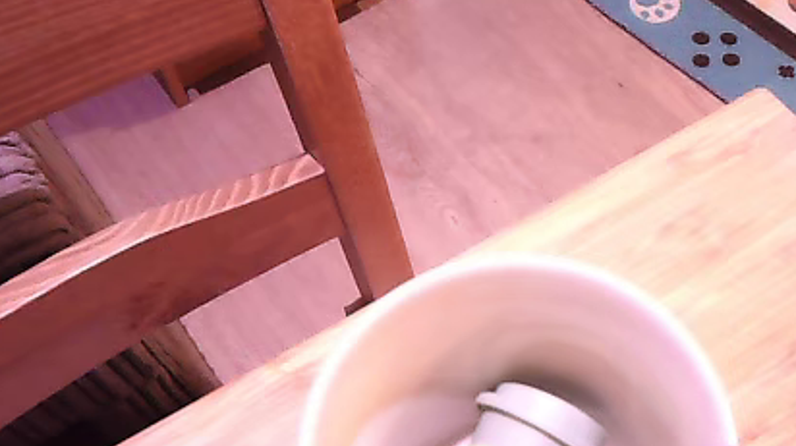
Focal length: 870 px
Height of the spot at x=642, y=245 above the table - 0.0 inches.
